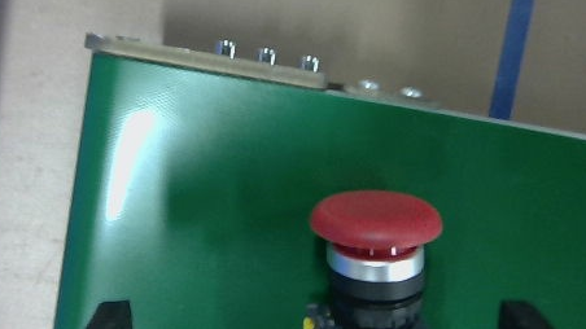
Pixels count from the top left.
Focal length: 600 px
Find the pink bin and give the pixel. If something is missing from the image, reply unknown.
unknown
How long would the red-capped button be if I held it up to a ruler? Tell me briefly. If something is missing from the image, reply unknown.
At full length, the red-capped button measures close to 4.3 centimetres.
